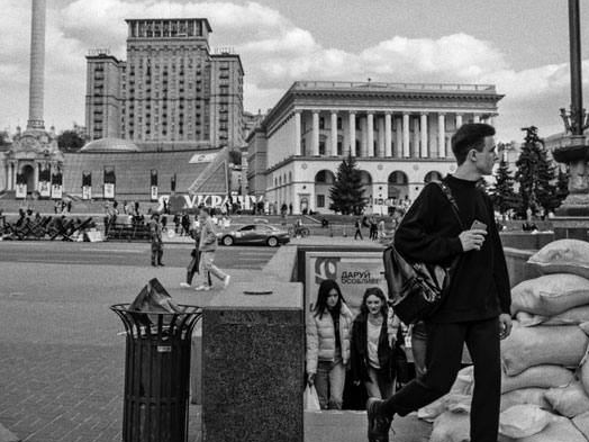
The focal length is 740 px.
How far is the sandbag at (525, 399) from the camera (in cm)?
448.8
